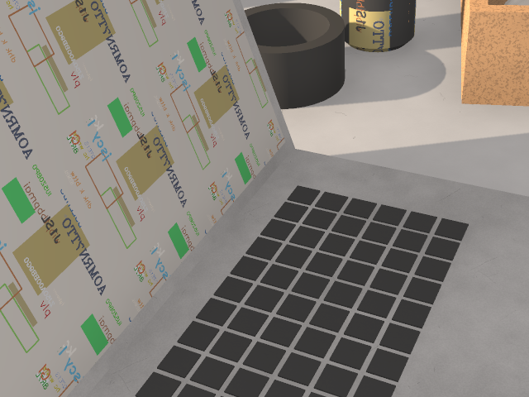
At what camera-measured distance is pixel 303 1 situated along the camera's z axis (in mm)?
790

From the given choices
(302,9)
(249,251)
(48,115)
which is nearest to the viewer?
(48,115)

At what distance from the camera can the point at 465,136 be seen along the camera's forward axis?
1.842ft

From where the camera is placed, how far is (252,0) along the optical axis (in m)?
0.80

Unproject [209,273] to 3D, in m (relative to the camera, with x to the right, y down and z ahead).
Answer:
(-0.031, 0.042, 0.439)

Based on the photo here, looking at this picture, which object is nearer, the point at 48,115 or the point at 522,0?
the point at 48,115

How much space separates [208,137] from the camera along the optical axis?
0.46 m

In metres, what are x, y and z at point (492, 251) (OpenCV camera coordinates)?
(0.129, 0.030, 0.438)

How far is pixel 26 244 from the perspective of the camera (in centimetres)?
34.6

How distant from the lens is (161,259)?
0.42 meters

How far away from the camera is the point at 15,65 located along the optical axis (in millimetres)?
345

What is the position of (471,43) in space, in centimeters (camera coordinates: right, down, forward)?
(15.2, -11.4, 57.0)

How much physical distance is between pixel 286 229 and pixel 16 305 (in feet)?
0.58

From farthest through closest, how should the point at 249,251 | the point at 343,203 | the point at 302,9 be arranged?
1. the point at 302,9
2. the point at 343,203
3. the point at 249,251

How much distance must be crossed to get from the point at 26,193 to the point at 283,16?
367 mm

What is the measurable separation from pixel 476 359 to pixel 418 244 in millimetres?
89

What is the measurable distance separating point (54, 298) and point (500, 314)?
22.2 centimetres

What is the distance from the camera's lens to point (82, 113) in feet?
1.24

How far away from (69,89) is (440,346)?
220 millimetres

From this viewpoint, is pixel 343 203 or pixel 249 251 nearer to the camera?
pixel 249 251

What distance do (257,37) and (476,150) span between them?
0.22 metres

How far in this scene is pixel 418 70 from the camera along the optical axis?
64.9 centimetres
